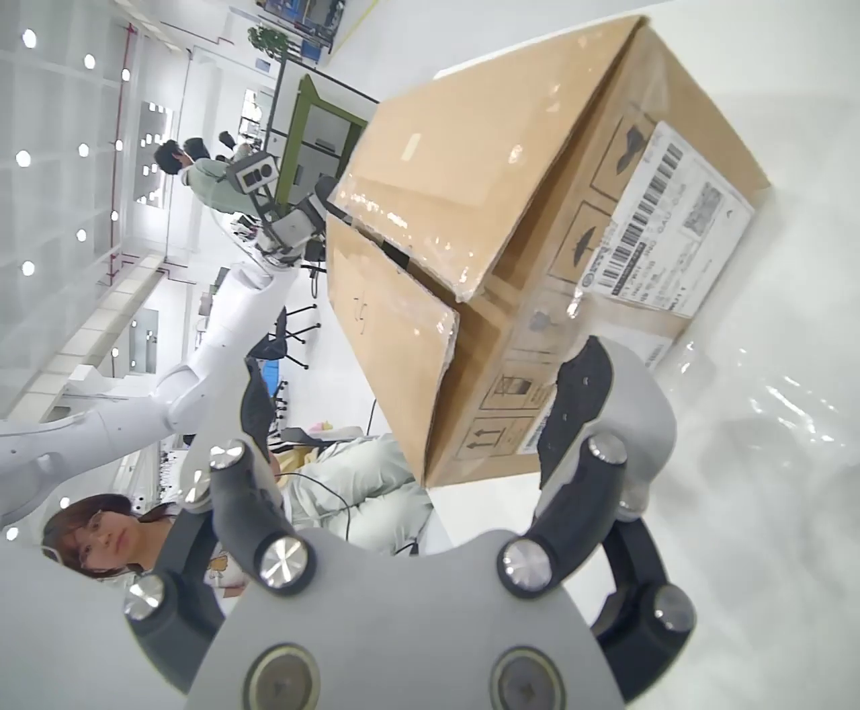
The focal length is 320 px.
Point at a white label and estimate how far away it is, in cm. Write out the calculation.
Position in the image: (679, 218)
Edge pixels: (638, 303), (708, 163)
Apparent size = √((708 - 638)² + (303 - 163)²) = 157 px
True size ≈ 7.5 cm
Distance = focal length · true size / apparent size = 320 · 7.5 / 157 = 15.3 cm
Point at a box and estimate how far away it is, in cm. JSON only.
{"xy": [562, 188], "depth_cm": 12.5}
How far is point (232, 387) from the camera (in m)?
0.100
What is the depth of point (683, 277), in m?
0.176
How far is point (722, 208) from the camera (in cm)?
16.1
